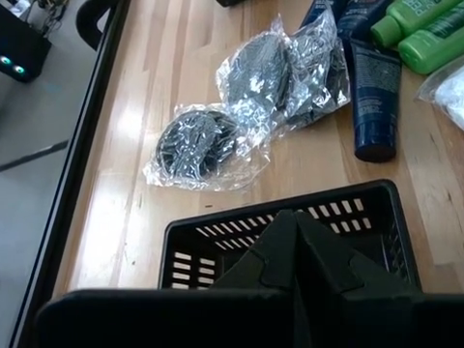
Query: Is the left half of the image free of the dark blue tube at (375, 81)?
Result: yes
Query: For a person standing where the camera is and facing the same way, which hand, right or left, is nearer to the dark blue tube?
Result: right
